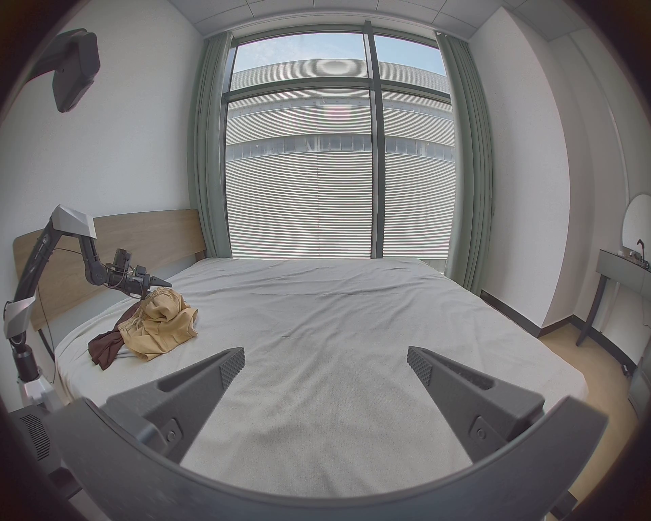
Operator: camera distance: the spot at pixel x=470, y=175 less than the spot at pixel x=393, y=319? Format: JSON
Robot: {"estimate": false}
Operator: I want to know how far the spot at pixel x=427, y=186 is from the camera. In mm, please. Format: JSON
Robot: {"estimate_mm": 1357}
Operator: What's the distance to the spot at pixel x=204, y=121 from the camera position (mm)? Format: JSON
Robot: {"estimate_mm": 1118}
